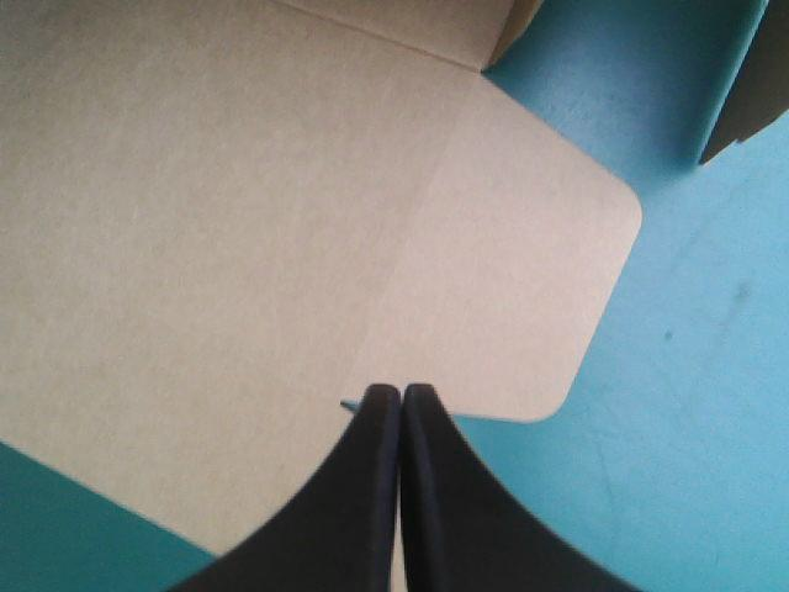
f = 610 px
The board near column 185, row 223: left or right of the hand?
Left
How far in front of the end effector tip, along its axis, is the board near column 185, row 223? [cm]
20.5cm
